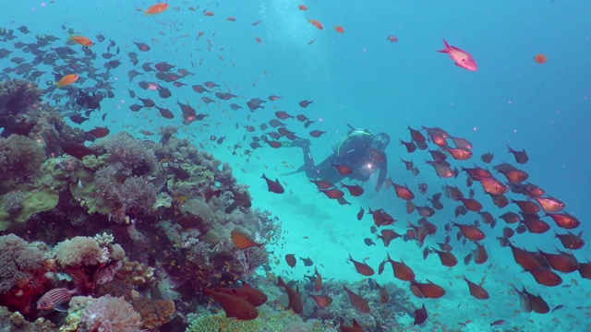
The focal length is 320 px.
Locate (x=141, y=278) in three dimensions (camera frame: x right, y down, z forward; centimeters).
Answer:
(-199, 147, 418)

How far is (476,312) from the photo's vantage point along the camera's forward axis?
671 inches

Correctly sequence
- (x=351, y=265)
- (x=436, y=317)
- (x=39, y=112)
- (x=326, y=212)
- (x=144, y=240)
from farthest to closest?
(x=326, y=212) > (x=351, y=265) > (x=436, y=317) > (x=39, y=112) > (x=144, y=240)

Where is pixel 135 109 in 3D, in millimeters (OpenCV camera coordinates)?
(-4942, -1752, 9938)

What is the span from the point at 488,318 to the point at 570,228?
13788 millimetres

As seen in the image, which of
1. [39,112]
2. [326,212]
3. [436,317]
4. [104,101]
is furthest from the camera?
[104,101]

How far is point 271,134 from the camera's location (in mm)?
11328

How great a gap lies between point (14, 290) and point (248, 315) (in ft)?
7.41

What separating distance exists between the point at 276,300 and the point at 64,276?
16.2 feet

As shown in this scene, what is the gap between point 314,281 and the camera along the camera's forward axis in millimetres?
10508

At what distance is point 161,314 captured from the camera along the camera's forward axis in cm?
390

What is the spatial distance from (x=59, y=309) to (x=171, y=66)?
351 inches

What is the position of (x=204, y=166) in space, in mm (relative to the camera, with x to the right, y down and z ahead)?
(-2479, 13, 8781)

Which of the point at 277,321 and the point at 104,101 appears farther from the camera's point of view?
the point at 104,101

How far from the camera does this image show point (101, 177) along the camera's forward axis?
15.3ft

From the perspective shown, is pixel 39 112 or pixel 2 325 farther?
pixel 39 112

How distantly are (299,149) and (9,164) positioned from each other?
2000 inches

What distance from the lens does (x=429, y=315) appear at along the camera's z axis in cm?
1492

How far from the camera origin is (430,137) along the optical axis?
7.54 metres

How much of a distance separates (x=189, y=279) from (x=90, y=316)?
2479 millimetres

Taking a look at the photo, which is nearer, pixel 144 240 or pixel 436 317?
pixel 144 240

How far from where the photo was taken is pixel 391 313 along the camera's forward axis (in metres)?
9.94

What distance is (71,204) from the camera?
4.84m
